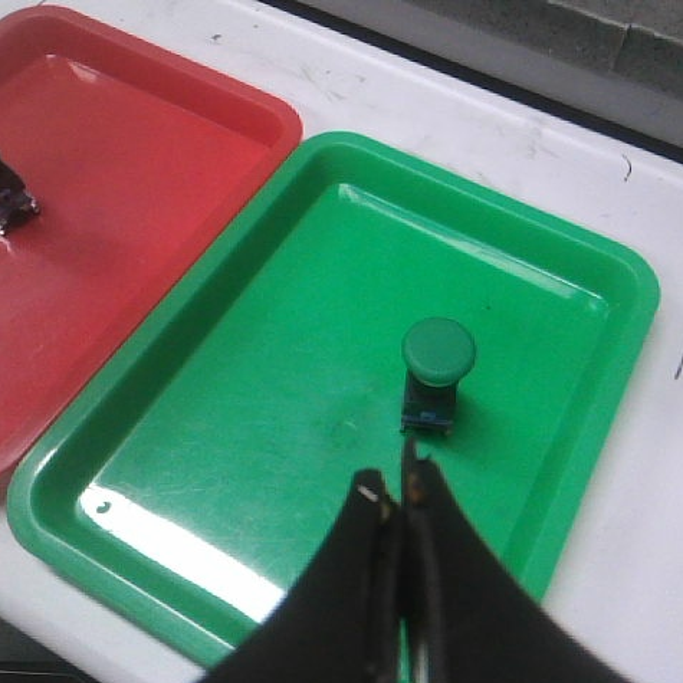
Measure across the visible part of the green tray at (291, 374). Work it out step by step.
Physical span: about 25.9 cm
Edge pixels: (131, 338), (573, 522)
Span in the image = sqrt((573 - 131)^2 + (522 - 338)^2) = 479 px
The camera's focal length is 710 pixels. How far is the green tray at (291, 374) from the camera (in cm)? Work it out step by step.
Depth = focal length * physical span / span in the image = 710 * 25.9 / 479 = 38.4 cm
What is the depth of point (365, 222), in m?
0.49
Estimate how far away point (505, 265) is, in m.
0.48
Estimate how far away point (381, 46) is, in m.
0.60
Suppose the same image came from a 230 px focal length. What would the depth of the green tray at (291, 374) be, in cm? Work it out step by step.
Depth = focal length * physical span / span in the image = 230 * 25.9 / 479 = 12.4 cm
